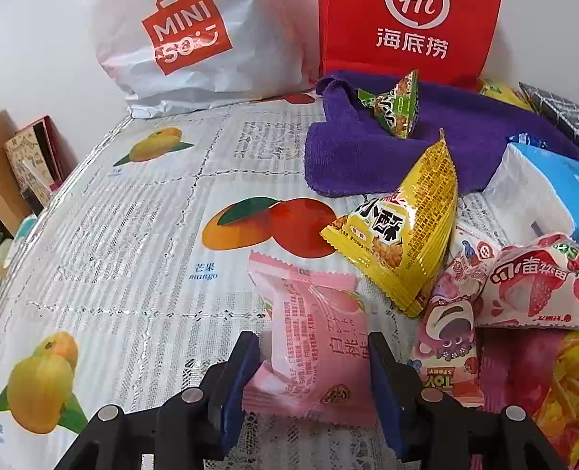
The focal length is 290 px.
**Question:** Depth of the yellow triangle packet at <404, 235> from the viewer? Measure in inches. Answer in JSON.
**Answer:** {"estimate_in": 5.1}

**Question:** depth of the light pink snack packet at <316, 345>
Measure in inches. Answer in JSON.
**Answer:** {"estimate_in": 3.8}

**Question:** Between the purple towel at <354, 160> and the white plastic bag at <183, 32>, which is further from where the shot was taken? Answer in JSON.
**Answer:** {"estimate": "white plastic bag"}

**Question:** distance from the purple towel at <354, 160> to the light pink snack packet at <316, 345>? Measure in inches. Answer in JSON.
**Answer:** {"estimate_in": 5.1}

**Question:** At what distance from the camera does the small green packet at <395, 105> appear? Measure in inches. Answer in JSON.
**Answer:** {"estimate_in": 9.1}

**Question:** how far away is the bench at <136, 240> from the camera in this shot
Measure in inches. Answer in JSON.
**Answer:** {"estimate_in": 6.9}

